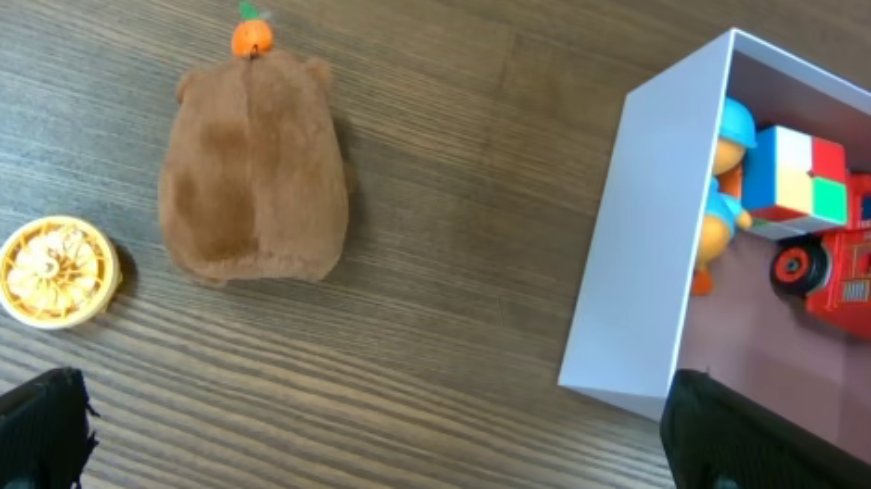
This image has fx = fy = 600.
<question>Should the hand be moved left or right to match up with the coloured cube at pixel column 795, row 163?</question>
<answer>Right</answer>
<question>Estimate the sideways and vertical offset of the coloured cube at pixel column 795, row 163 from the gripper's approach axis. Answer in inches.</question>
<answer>Right by 9.3 in / down by 2.5 in</answer>
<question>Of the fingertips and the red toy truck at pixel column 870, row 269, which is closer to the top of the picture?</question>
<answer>The red toy truck at pixel column 870, row 269</answer>
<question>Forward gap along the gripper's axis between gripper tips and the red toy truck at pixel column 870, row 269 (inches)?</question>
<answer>7.9 in</answer>
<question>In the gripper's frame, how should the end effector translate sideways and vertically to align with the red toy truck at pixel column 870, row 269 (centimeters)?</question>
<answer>Right by 26.6 cm / down by 11.0 cm</answer>
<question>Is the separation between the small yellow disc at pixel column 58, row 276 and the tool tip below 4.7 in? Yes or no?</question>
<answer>No</answer>
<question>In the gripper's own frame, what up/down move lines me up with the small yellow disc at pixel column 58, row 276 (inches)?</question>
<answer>Down by 3.3 in</answer>
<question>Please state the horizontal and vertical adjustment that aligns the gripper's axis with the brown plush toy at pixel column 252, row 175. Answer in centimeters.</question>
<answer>Left by 5.1 cm / down by 3.2 cm</answer>
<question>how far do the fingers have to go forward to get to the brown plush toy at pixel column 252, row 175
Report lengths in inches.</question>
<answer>6.0 in</answer>
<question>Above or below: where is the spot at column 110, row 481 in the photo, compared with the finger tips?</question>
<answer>Below</answer>
